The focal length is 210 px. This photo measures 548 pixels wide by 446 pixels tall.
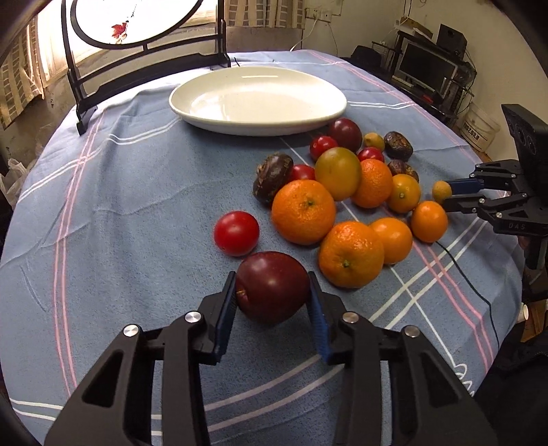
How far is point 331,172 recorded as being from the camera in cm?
14.3

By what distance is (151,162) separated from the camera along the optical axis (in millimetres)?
196

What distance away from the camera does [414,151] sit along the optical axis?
0.823 feet

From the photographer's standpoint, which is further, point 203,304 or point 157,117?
point 157,117

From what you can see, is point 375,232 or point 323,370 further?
point 375,232

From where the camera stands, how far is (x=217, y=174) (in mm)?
189

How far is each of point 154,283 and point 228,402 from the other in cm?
9.2

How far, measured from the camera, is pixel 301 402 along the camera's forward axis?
87 mm

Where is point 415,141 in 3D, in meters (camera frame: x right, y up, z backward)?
(0.245, 0.142, -0.272)

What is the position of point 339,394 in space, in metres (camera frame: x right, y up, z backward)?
(0.040, -0.098, -0.088)

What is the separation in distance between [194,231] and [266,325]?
8.6cm

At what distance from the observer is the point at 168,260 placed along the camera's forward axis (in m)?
0.137

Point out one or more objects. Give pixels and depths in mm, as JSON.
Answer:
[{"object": "dark red plum", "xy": [272, 286], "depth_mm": 93}]

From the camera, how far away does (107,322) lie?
4.05 inches

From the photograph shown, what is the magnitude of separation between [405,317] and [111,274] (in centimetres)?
21.9

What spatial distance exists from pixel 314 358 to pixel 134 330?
0.097m

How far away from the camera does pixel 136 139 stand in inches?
8.91

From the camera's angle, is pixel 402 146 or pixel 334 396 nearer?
pixel 334 396
